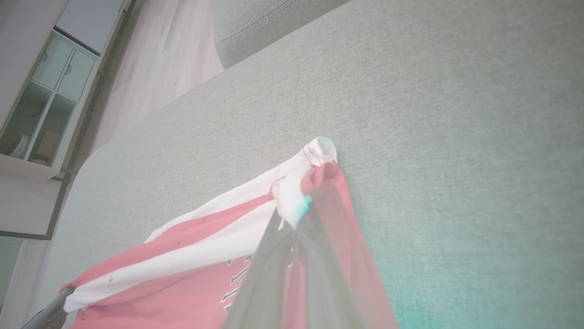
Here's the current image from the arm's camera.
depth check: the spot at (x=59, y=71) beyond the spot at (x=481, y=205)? Yes
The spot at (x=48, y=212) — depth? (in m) 1.58
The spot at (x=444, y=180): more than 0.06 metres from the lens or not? Yes
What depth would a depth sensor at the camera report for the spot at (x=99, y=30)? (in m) 1.76
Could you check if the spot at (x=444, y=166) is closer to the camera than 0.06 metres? No
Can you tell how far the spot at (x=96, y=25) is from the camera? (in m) 1.74
